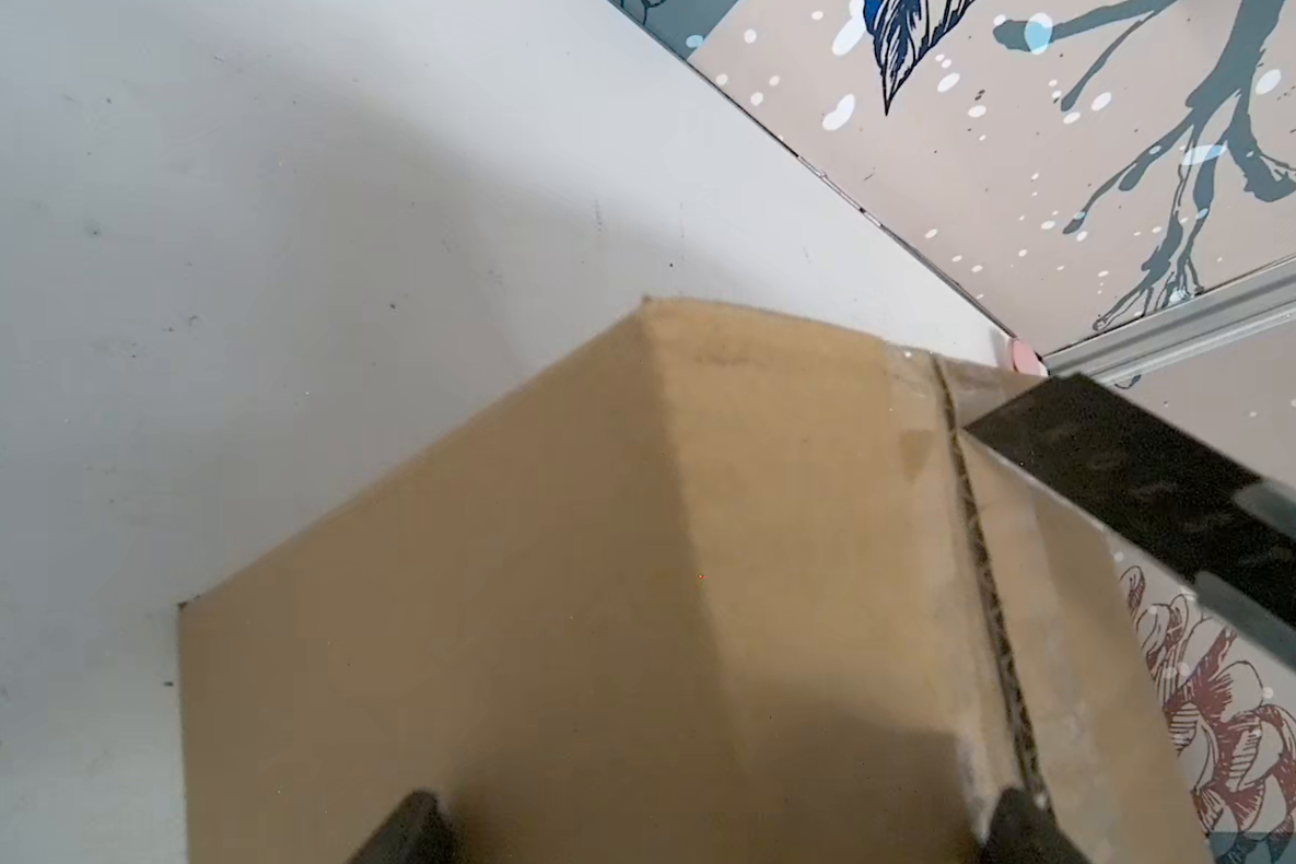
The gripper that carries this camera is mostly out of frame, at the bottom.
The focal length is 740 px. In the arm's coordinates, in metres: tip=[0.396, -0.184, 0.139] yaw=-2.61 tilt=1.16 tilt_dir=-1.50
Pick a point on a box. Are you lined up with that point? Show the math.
Box: at (637, 626)
Where the gripper would land if lowered vertically: (702, 828)
Error right in the picture: about -0.027 m
Error up in the picture: about 0.017 m
Picture right, in the arm's axes = (cos(yaw), sin(yaw)) = (cos(-2.61), sin(-2.61)) = (-0.862, -0.507)
Picture up, in the arm's axes = (-sin(yaw), cos(yaw)) = (0.507, -0.862)
Move = error right * picture right + error up * picture up = -0.027 * (-0.862, -0.507) + 0.017 * (0.507, -0.862) = (0.032, -0.001) m
Target = tip + move = (0.396, -0.184) + (0.032, -0.001) = (0.428, -0.185) m
Distance to move = sqrt(0.032^2 + (-0.001)^2) = 0.032 m
Lined up (within 0.02 m)? 0.032 >= 0.02, so no
